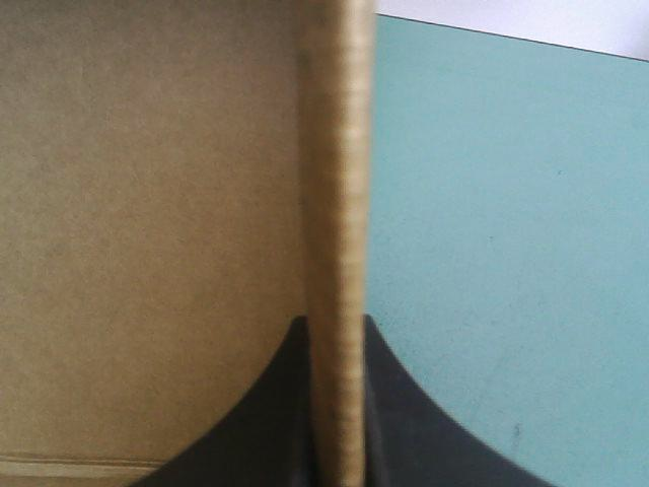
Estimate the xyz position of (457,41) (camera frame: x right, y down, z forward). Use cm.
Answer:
(13.5, -17.9, 50.6)

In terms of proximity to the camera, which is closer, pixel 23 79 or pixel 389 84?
pixel 23 79

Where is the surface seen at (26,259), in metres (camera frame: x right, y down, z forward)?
(-0.095, 0.013, 0.161)

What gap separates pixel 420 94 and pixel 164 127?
37.3cm

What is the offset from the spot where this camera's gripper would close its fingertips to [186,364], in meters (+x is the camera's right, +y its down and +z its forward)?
(-0.046, 0.015, 0.042)

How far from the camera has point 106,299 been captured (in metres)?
0.16

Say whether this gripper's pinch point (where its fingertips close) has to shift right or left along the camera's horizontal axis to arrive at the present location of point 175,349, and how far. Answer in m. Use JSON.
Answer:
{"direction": "left", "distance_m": 0.049}

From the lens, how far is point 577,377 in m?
0.38

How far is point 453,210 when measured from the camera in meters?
0.43

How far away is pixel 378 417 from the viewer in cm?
7.7

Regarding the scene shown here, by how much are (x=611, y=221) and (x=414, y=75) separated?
0.722 ft

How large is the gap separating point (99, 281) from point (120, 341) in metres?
0.02

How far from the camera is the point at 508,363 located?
15.08 inches

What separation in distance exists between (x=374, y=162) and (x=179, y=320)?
0.32 metres

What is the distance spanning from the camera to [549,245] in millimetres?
418

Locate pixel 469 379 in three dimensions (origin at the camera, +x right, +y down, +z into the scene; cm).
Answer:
(11.0, 12.1, 38.0)

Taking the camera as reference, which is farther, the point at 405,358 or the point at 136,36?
the point at 405,358

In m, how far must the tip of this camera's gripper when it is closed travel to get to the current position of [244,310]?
0.05

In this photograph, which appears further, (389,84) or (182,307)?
(389,84)

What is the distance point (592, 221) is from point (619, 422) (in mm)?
157

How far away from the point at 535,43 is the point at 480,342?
1.001ft

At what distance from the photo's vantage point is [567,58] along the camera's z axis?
0.49 metres

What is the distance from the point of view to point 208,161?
0.498ft

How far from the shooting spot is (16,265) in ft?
0.53

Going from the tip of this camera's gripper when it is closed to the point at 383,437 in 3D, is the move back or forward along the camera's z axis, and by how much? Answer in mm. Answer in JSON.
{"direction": "back", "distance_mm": 51}
